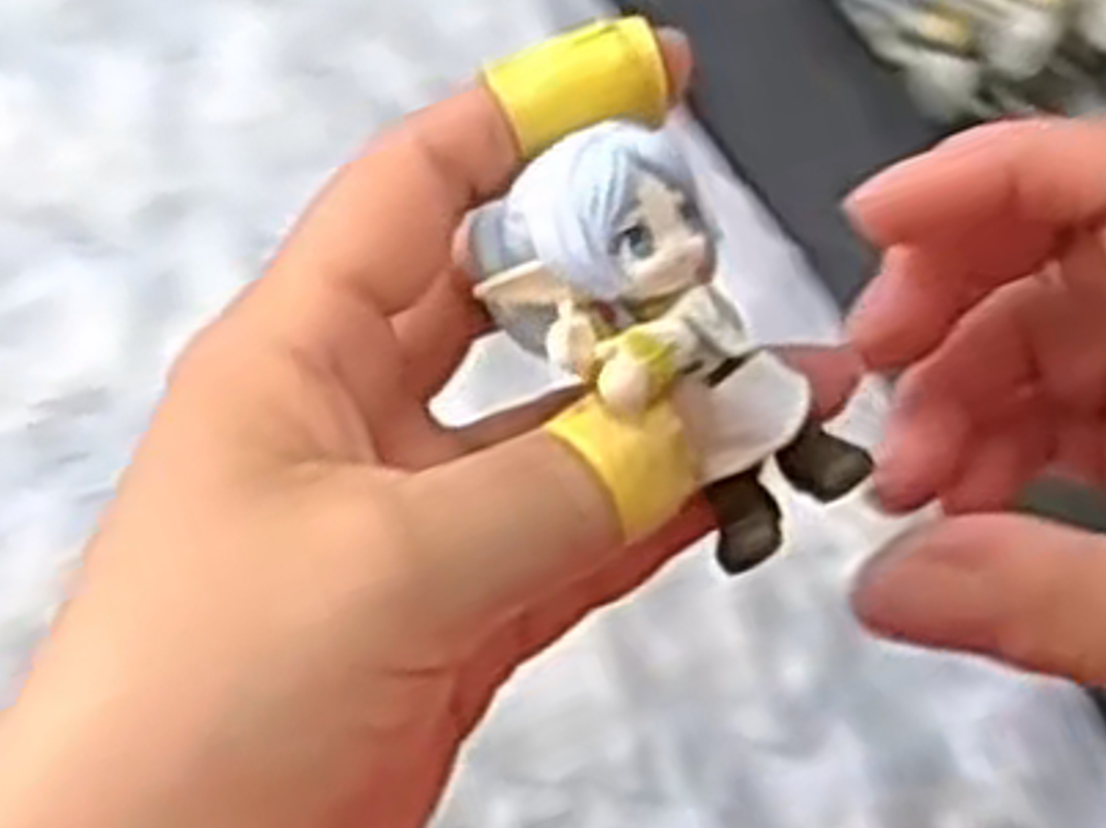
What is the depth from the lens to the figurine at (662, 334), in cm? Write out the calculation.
Opposite edges: (537, 154), (779, 547)
True size across the view: about 6.4 cm
Size in pixels = sqrt((779 - 537)^2 + (547 - 154)^2) = 462 px
Focal length: about 2010 px
Depth = focal length * true size / size in pixels = 2010 * 6.4 / 462 = 27.8 cm
